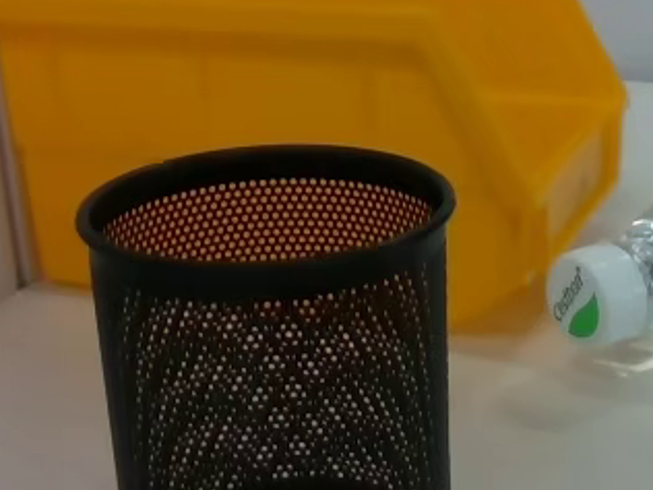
Q1. Give the depth of the point at (389, 426) relative to the camera. (in cm) A rough figure will do. Say it as you would aloud.
A1. Twenty-seven centimetres.

Q2. I'm trying to tell which is farther from the camera, the point at (195, 104) or the point at (242, 360).
A2. The point at (195, 104).

Q3. Which is nearer to us in this shot, the point at (600, 327) or the point at (44, 129)?
A3. The point at (600, 327).

Q4. Work out how far the point at (267, 255) is from the camera's viewpoint. (in cm) A rough figure will do. Say it as you would aloud.
A4. Thirty-two centimetres.

